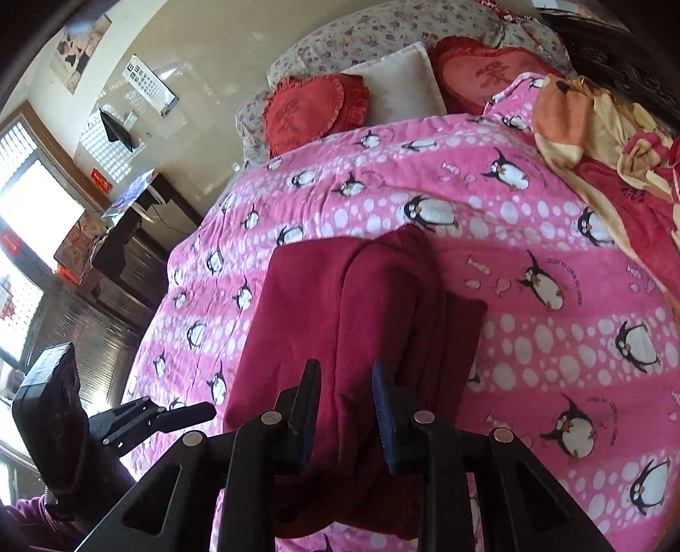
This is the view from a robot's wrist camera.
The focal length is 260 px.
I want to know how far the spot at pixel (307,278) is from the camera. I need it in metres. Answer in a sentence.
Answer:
Along the camera's viewing axis, the spot at pixel (307,278) is 0.230 m out.
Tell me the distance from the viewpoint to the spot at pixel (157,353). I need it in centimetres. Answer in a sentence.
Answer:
The z-distance from the camera to the spot at pixel (157,353) is 41.1 cm.
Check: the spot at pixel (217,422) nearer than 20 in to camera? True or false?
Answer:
true
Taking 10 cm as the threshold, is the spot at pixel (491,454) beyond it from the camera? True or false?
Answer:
false
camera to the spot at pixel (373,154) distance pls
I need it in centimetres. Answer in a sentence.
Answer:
Looking through the camera, the spot at pixel (373,154) is about 31.8 cm away.
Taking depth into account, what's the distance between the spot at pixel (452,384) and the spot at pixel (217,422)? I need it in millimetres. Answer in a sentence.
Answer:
The spot at pixel (452,384) and the spot at pixel (217,422) are 267 mm apart.
